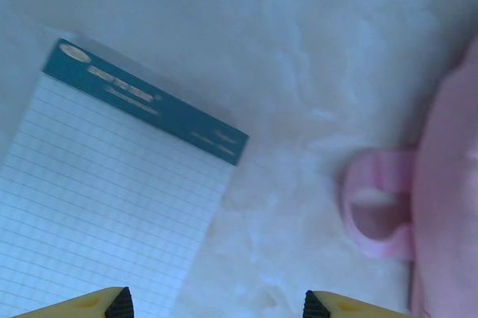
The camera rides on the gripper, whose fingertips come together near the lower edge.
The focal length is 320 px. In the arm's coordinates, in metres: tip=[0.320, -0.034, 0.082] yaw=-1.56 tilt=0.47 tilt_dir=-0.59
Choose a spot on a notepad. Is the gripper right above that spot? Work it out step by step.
Notepad: pixel (94, 212)
Spot straight below the gripper: (180, 248)
Offset right in the picture ≈ -0.041 m
Offset up in the picture ≈ 0.020 m
Picture right, in the arm's axes = (cos(yaw), sin(yaw)) = (cos(-1.56), sin(-1.56)) = (0.011, -1.000)
Picture up, in the arm's axes = (-sin(yaw), cos(yaw)) = (1.000, 0.011)
Move = offset right * picture right + offset up * picture up = -0.041 * (0.011, -1.000) + 0.020 * (1.000, 0.011) = (0.020, 0.041) m
Goal = tip + move = (0.320, -0.034) + (0.020, 0.041) = (0.340, 0.007) m
Distance to move = sqrt(0.020^2 + 0.041^2) = 0.046 m
Lined up (within 0.02 m)? 0.046 >= 0.02, so no
